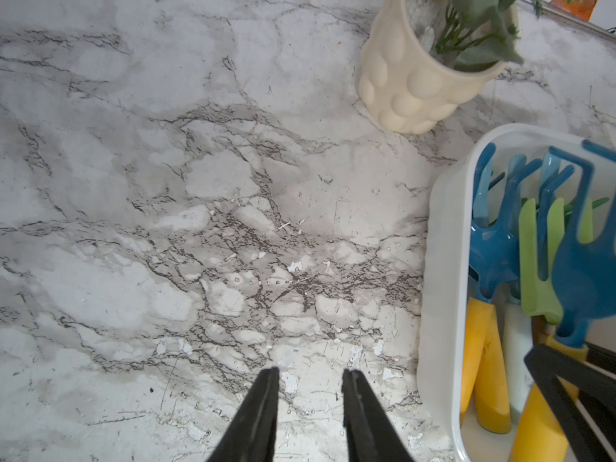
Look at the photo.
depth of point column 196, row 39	229mm
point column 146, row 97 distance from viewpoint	218mm
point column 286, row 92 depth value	237mm
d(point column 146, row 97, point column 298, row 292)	198mm
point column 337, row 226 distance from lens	233mm
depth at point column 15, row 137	200mm
